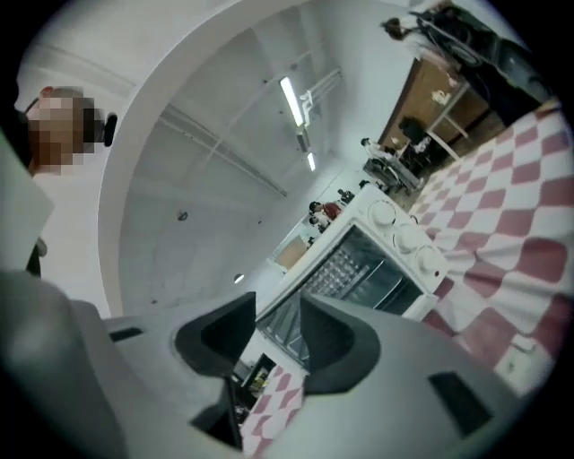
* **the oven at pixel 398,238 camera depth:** 19.2 centimeters
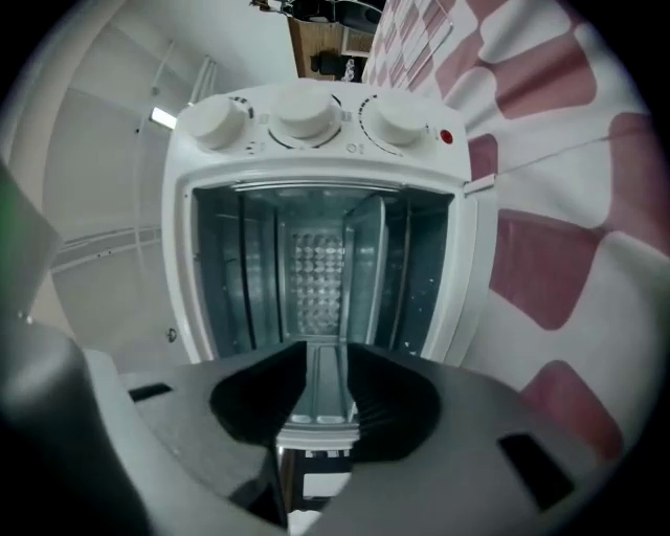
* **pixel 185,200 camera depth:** 12.6 centimeters
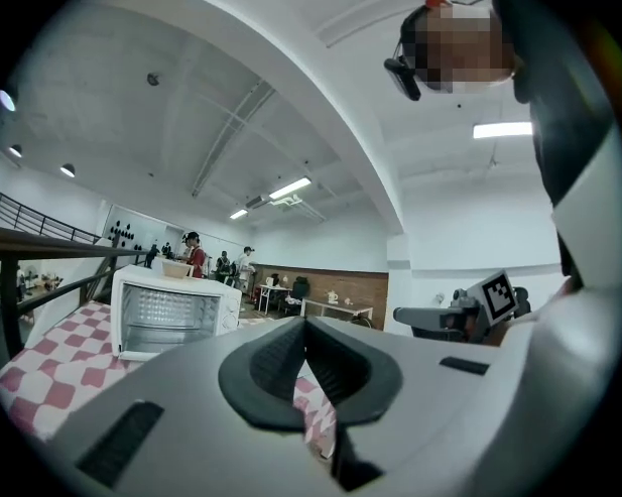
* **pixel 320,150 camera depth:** 260.4 centimeters
